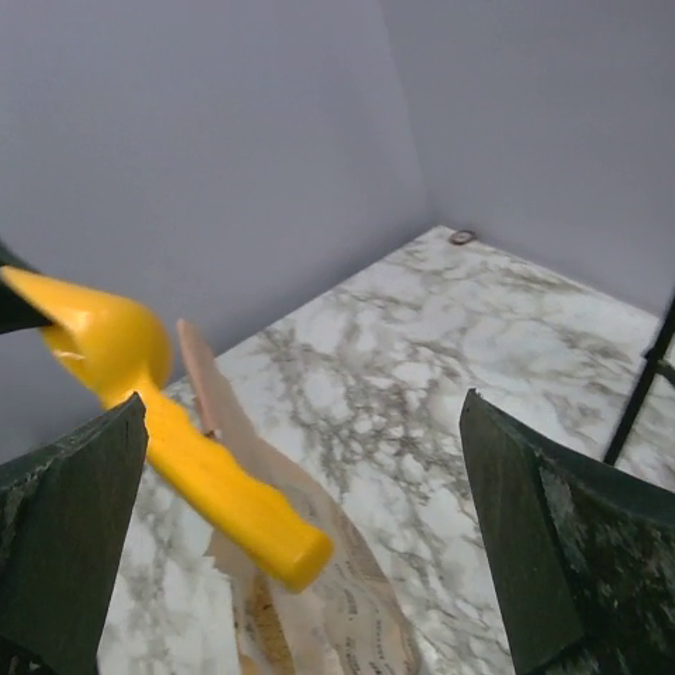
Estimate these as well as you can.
How far ahead along the tool axis is the yellow scoop near 104,336 from the TCP? No need to be exact. approximately 76 millimeters
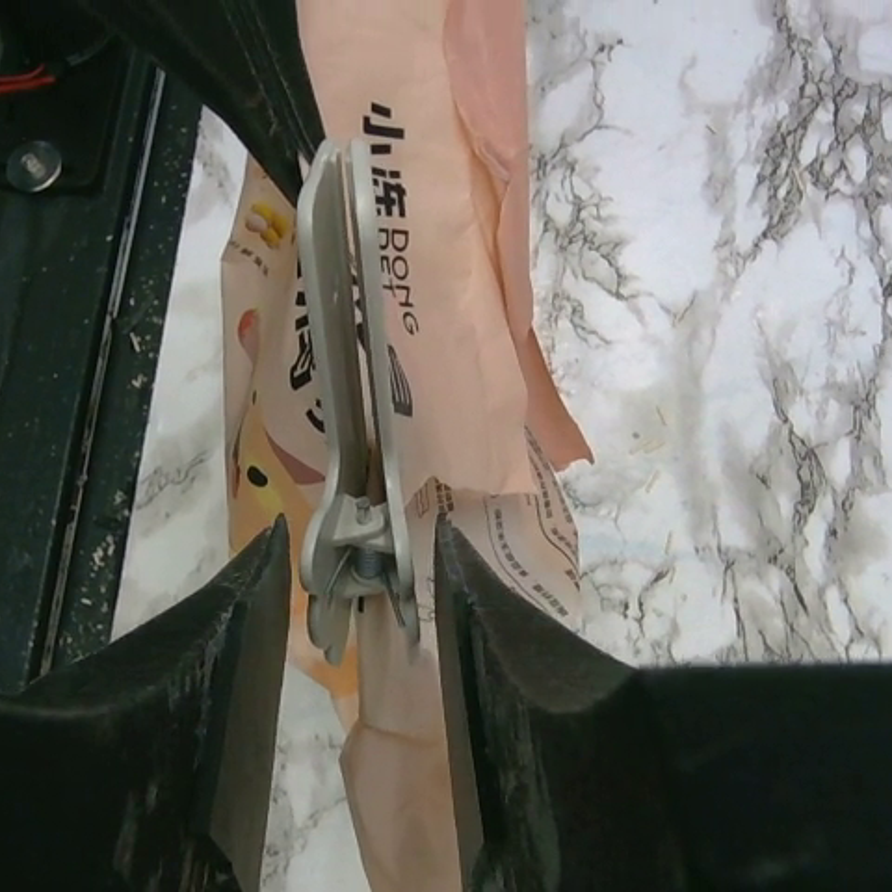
How far ahead along the tool axis is the paper bag near 420,78 from the TCP? No need to be exact. approximately 134 millimeters
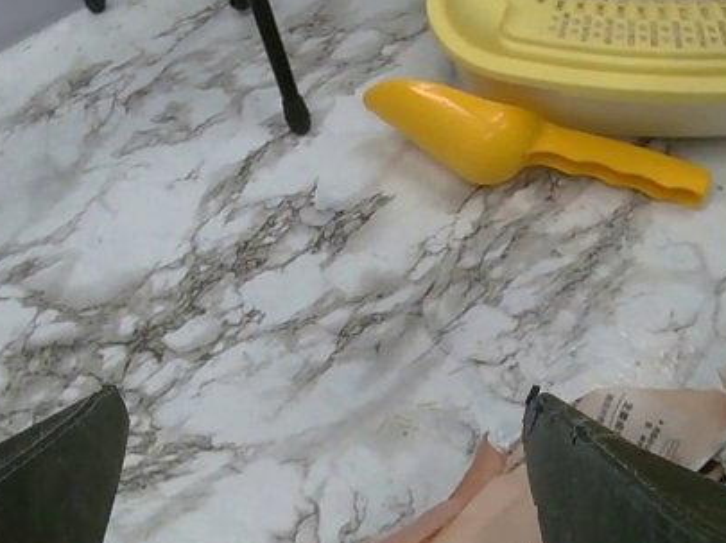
How far ahead along the tool axis is the scoop near 484,140 from the TCP? No need to be exact. approximately 290 millimeters
